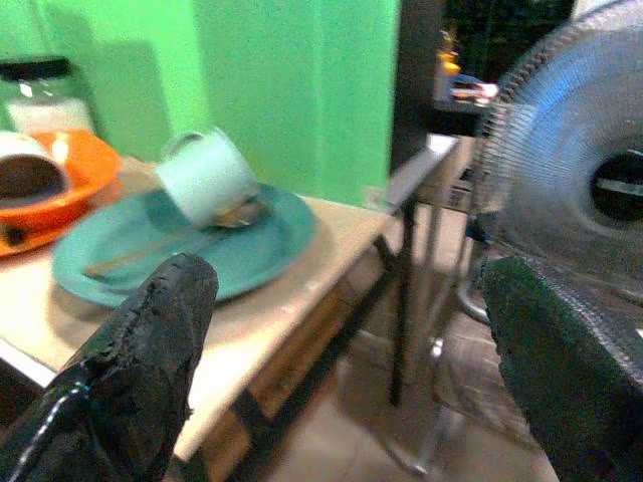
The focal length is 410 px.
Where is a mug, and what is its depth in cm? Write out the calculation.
Pixel: (204, 173)
Edges: (170, 197), (238, 151)
Size in pixels = sqrt((238 - 170)^2 + (197 - 151)^2) = 82 px
Physical size: about 7.5 cm
Depth = focal length * physical size / size in pixels = 410 * 7.5 / 82 = 37.5 cm
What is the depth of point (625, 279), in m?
0.63
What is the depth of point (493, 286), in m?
0.09
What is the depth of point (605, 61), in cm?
51.6
